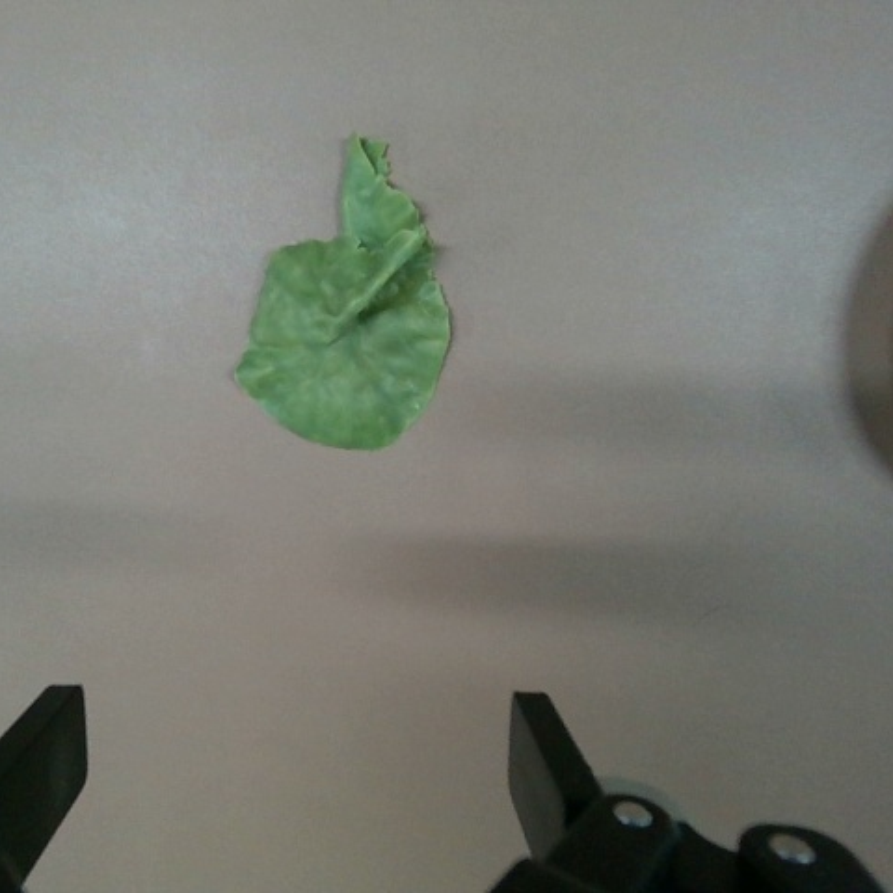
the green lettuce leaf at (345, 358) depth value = 0.35m
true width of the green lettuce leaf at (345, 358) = 0.09m
